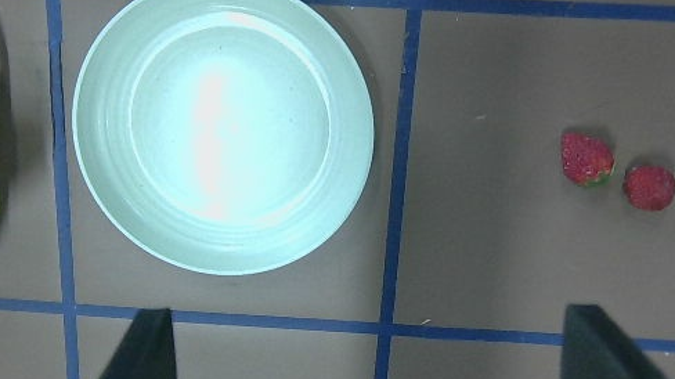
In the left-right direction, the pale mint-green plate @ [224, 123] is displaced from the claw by 8.2 cm to the left.
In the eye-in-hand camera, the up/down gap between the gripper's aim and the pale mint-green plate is 0.7 cm up.
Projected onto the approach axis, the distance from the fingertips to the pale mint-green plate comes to 28.0 cm.
